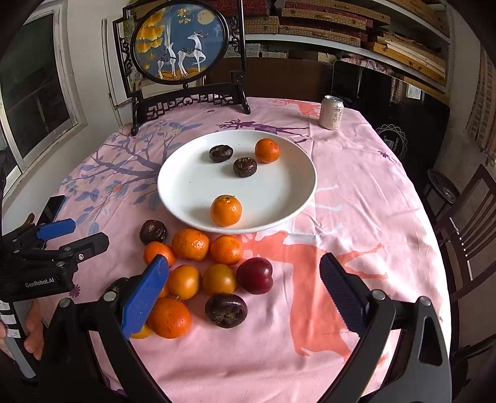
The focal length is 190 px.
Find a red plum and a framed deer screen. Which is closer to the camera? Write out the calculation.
Red plum: at (255, 275), depth ≈ 17.8 cm
Framed deer screen: at (179, 62), depth ≈ 44.6 cm
Compare the depths: 17.8 < 44.6
Closer to the camera: red plum
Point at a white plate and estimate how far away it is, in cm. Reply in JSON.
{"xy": [186, 189], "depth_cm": 30.2}
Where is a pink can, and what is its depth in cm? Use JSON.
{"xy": [332, 112], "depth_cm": 43.3}
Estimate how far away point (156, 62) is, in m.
0.419
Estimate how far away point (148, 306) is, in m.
0.077
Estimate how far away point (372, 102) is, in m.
1.841
